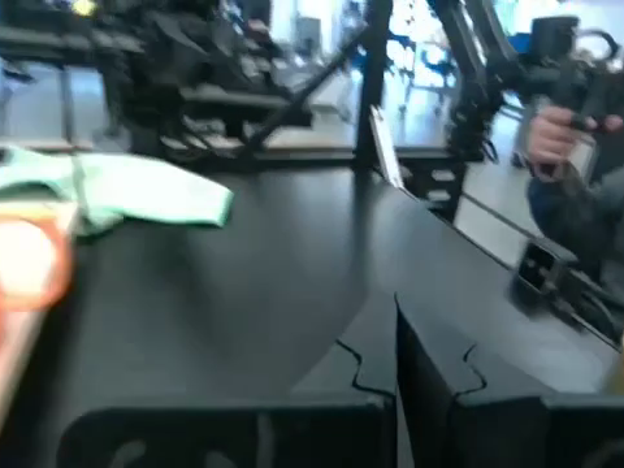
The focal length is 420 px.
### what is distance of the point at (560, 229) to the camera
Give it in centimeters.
Around 78 centimeters.

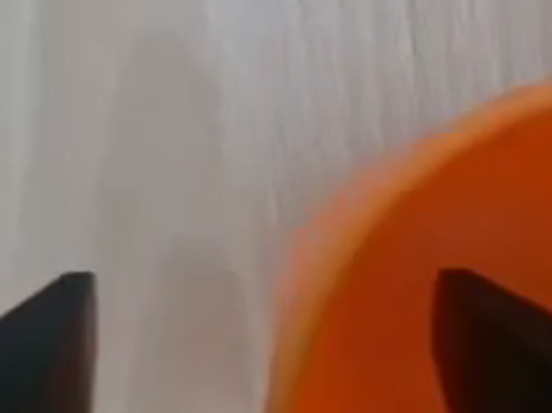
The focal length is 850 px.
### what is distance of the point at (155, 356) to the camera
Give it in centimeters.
Around 18 centimeters.

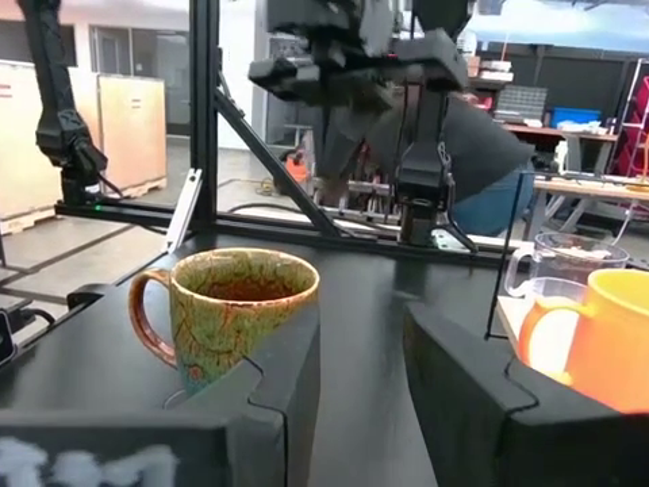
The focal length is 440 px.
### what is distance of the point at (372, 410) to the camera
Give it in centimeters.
Around 35 centimeters.

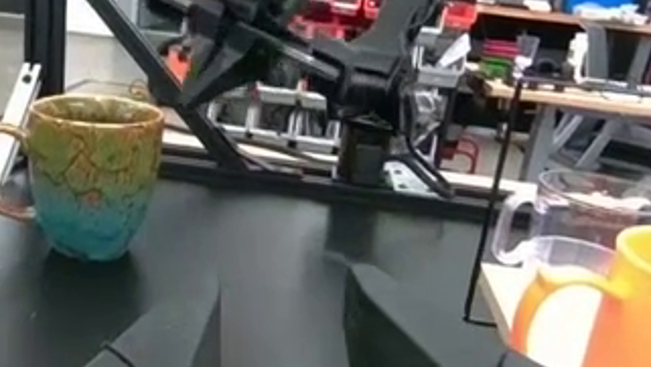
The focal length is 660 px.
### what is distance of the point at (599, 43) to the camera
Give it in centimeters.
Around 351 centimeters.

